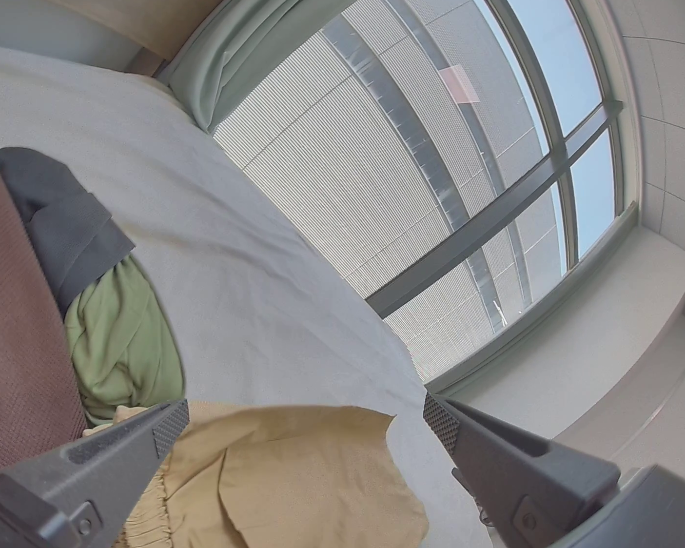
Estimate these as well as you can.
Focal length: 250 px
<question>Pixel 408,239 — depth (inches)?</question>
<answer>approx. 56.7 in</answer>
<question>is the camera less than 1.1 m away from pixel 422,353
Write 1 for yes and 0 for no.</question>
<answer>0</answer>
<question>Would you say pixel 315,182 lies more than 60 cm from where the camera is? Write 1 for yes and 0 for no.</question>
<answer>1</answer>
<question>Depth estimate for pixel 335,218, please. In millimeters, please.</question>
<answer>approx. 1244 mm</answer>
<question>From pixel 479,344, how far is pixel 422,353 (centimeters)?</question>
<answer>approx. 54.8 cm</answer>
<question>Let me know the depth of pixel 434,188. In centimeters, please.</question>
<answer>approx. 131.5 cm</answer>
